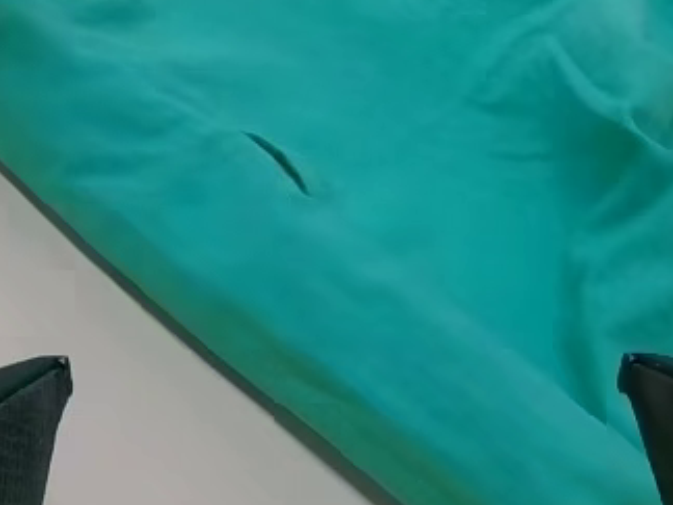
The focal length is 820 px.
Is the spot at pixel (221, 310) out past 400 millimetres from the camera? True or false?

False.

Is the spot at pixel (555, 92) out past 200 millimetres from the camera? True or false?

True.

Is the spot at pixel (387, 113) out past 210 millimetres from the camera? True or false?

True.

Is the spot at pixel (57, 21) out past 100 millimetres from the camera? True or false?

True.

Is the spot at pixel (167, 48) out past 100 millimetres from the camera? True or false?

True.

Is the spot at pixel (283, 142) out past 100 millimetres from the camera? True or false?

True.

